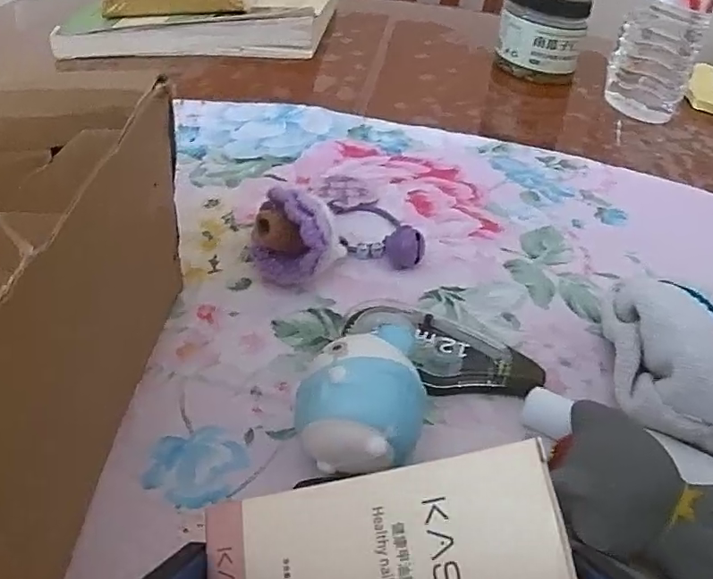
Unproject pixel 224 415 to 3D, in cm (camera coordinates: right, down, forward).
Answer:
(-5.1, 4.8, 25.1)

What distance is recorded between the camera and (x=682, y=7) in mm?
423

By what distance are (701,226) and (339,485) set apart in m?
0.34

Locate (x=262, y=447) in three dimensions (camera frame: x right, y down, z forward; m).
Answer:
(-0.035, 0.058, 0.241)

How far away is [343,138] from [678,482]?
0.970ft

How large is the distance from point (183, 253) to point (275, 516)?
21.2cm

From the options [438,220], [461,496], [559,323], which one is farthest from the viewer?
[438,220]

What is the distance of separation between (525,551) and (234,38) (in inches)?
19.35

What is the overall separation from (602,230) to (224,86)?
29.0cm

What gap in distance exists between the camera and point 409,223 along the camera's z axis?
35.2 centimetres

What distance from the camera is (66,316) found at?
0.595ft

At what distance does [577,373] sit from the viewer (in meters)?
0.28

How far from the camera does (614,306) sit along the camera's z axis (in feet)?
0.86

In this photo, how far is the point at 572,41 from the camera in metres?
0.50

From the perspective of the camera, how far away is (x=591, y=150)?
0.44 meters

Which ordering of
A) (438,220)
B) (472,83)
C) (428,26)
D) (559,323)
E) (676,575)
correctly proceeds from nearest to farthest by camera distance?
(676,575) < (559,323) < (438,220) < (472,83) < (428,26)

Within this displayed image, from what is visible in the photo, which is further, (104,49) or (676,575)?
(104,49)

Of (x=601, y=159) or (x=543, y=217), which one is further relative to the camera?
(x=601, y=159)

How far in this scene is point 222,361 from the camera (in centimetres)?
27.2

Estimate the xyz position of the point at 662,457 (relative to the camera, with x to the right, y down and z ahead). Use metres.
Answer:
(0.103, 0.054, 0.202)

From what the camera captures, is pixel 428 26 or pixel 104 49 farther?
pixel 428 26

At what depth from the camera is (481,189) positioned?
1.258 feet

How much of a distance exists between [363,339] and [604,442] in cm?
8.9
